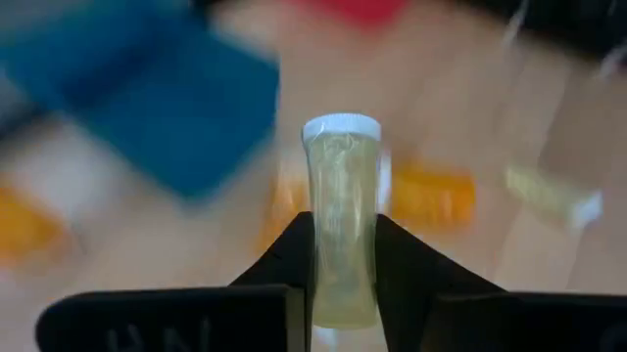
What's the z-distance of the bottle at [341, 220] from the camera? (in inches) About 3.9 in.
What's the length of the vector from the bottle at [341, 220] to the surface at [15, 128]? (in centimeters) About 32.4 cm.
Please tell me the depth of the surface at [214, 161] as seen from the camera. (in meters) About 0.228 m.
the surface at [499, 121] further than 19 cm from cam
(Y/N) Y.
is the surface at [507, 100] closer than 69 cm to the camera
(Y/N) Y.
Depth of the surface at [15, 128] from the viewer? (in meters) About 0.271 m.
